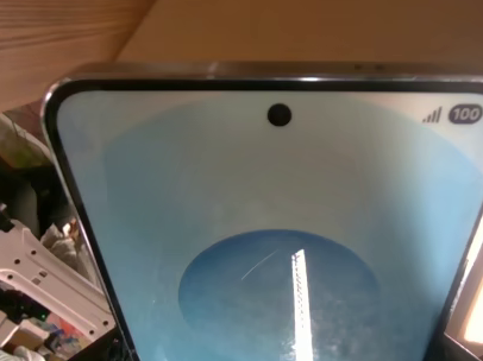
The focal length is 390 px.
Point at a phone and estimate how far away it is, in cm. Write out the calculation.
Position in the image: (284, 194)
Opposite edges: (88, 244), (480, 244)
Span in the image = 480 − 88 = 392 px
True span ≈ 7.0 cm
Distance = focal length × true span / span in the image = 390 × 7.0 / 392 = 7.0 cm
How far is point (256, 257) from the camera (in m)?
0.071
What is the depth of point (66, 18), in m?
0.558
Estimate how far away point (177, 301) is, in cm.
7.7
